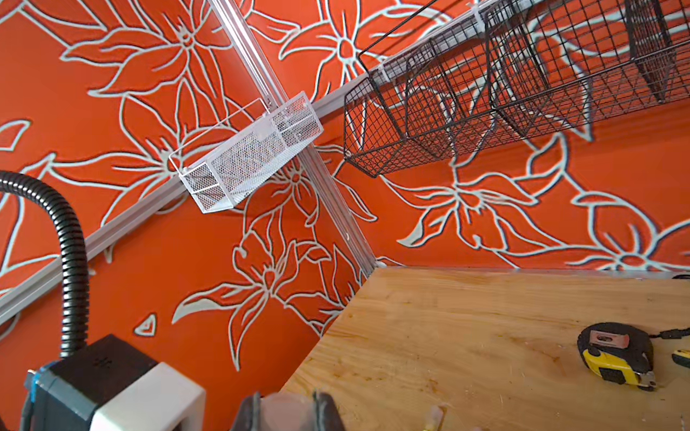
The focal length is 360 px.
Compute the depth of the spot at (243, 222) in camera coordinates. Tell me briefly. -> 75.1 centimetres from the camera.
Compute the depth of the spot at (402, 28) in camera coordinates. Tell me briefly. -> 57.7 centimetres from the camera.
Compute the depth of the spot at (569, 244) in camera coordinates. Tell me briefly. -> 63.4 centimetres from the camera.
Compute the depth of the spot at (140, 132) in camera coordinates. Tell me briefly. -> 62.1 centimetres from the camera.
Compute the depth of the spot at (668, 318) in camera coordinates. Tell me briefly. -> 49.8 centimetres from the camera.
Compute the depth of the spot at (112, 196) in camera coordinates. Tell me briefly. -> 58.3 centimetres from the camera.
